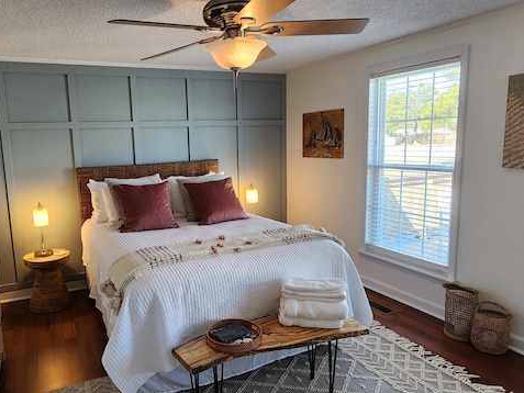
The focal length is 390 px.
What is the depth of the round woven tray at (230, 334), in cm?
208.8
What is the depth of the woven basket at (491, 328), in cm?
267.8
